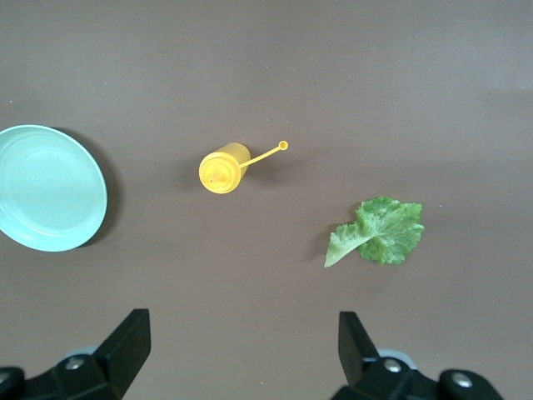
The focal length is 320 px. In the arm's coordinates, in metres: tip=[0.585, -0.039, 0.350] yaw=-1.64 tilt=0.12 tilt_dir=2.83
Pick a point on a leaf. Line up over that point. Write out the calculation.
Leaf: pixel (379, 231)
Where the gripper would land: (265, 188)
Gap right in the picture: about 0.176 m
Gap up in the picture: about -0.064 m
Picture right, in the arm's axes = (cos(yaw), sin(yaw)) = (cos(-1.64), sin(-1.64)) = (-0.069, -0.998)
Picture up, in the arm's axes = (-sin(yaw), cos(yaw)) = (0.998, -0.069)
Move = gap right * picture right + gap up * picture up = 0.176 * (-0.069, -0.998) + (-0.064) * (0.998, -0.069) = (-0.076, -0.171) m
Goal = tip + move = (0.585, -0.039) + (-0.076, -0.171) = (0.509, -0.210) m
Length of the move = sqrt((-0.076)^2 + (-0.171)^2) = 0.187 m
Lined up to begin with (within 0.02 m)? 0.187 >= 0.02, so no
